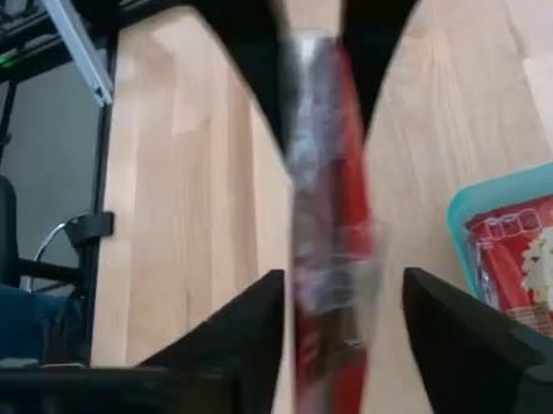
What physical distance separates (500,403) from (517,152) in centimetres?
27.3

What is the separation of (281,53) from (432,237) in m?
0.227

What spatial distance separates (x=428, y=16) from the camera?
1.146 ft

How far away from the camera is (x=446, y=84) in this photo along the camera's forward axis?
12.72 inches

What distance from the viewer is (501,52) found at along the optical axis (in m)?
0.311

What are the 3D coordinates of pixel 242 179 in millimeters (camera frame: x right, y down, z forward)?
(-31, -26, 384)

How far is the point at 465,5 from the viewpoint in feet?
1.107

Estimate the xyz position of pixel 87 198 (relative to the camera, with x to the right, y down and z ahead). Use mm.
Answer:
(-214, -10, 477)

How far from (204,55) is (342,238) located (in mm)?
422

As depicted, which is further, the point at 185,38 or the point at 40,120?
the point at 40,120

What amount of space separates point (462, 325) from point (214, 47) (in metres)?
0.443

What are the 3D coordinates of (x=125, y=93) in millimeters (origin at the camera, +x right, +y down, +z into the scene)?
(-177, -134, 496)

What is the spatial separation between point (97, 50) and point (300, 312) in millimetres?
561

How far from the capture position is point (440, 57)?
333 mm

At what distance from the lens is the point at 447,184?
30.0cm

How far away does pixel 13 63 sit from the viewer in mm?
602

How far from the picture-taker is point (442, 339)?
0.078 metres

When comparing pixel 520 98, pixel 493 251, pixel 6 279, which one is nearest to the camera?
pixel 493 251

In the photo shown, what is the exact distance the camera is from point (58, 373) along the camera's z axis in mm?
36

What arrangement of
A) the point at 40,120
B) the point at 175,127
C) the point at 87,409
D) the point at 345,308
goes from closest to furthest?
the point at 87,409
the point at 345,308
the point at 175,127
the point at 40,120

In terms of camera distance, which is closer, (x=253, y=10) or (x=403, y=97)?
(x=253, y=10)

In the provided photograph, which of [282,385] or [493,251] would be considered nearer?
[493,251]

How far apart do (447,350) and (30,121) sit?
2.329 meters
